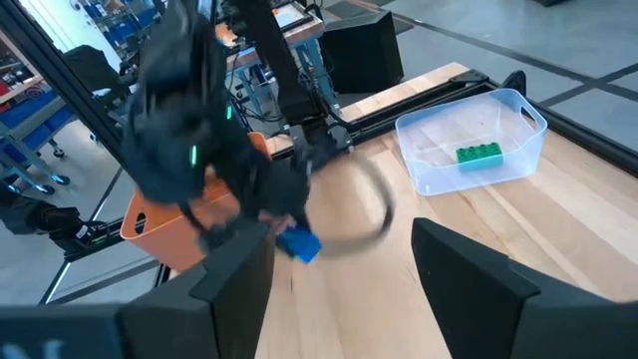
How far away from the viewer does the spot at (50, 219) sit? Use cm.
65.7 centimeters
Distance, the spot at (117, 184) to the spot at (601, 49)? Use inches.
152.0 inches
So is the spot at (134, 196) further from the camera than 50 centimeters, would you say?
Yes
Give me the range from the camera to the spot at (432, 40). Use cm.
308.6 centimeters
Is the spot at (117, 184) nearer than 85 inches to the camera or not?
No
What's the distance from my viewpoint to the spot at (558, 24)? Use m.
2.505 meters
